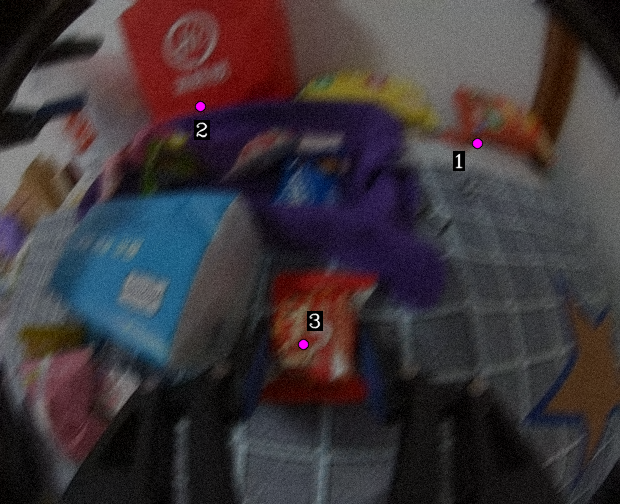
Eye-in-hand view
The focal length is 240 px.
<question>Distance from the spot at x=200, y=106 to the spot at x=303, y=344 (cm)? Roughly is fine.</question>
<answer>34 cm</answer>
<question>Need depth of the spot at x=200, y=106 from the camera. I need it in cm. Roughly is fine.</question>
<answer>26 cm</answer>
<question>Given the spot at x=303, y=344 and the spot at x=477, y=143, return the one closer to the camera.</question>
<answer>the spot at x=303, y=344</answer>
